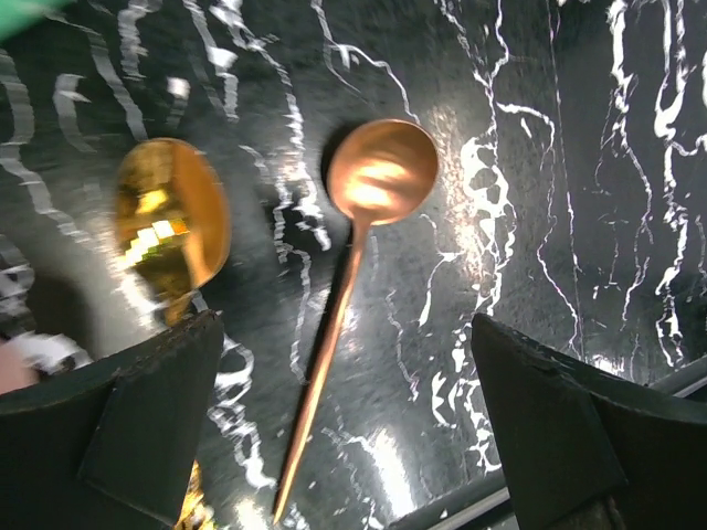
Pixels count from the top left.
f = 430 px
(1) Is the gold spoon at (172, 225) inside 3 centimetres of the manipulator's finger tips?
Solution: No.
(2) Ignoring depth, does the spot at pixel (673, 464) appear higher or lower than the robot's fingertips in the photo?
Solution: Lower.
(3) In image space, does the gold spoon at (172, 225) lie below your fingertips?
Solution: No.
